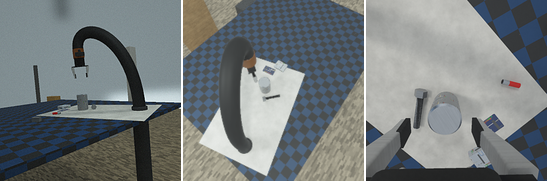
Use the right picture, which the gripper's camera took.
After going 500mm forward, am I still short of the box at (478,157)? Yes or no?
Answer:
no
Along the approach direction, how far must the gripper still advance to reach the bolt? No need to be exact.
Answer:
190mm
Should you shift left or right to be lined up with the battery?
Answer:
right
